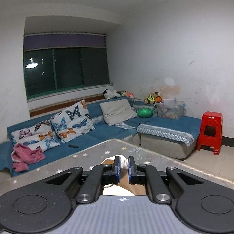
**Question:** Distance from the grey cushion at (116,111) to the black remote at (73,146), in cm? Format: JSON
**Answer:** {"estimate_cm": 105.4}

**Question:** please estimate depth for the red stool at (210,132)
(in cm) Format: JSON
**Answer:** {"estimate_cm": 144.2}

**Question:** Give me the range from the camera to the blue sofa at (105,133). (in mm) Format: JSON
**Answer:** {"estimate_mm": 1823}

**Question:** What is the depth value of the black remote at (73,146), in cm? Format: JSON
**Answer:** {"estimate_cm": 147.8}

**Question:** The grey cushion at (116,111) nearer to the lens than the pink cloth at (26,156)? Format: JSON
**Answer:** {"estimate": false}

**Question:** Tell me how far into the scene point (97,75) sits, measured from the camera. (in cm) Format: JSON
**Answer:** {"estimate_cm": 306.3}

